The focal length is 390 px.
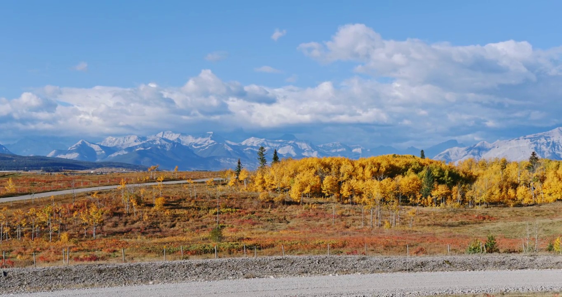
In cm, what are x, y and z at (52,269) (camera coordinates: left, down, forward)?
(1829, 971, 3155)

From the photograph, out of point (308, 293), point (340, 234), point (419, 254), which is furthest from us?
point (340, 234)

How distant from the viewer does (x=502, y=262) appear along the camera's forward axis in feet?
110

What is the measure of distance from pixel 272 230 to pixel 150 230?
2198cm

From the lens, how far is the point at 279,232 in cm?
6794

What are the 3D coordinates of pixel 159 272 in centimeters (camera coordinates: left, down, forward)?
(945, 964, 3059)

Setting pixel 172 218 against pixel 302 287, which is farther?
pixel 172 218

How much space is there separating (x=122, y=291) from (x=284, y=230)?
158ft

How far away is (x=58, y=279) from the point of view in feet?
95.8

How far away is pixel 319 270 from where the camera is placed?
3123 cm

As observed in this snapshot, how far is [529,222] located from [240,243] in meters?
57.8

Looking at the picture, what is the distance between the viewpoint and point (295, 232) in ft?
224

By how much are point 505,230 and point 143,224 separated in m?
65.4

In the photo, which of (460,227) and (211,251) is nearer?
(211,251)

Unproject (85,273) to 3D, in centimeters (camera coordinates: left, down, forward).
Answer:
(1525, 975, 3073)

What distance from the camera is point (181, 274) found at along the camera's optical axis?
30.1m

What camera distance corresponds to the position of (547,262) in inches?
1324

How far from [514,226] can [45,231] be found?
82368 millimetres

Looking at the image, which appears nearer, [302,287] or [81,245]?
[302,287]

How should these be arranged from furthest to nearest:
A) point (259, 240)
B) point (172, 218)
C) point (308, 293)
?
point (172, 218)
point (259, 240)
point (308, 293)

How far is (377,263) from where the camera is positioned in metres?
33.4

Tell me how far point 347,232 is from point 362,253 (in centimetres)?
2750

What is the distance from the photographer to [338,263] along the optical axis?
33.4 meters
